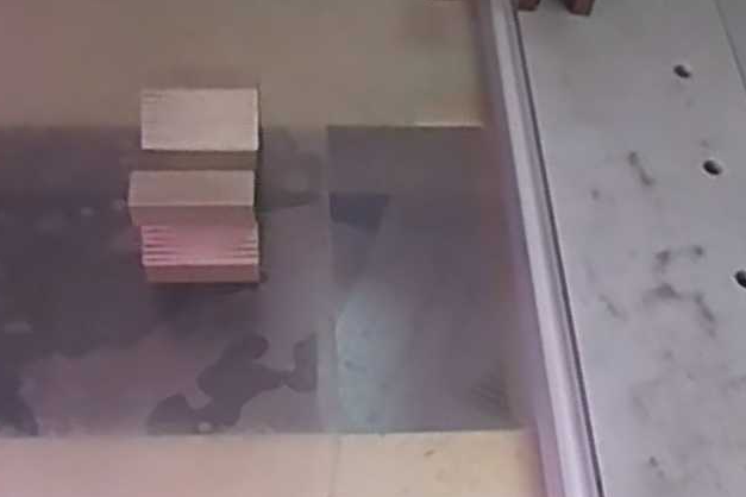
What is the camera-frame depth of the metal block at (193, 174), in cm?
31.0
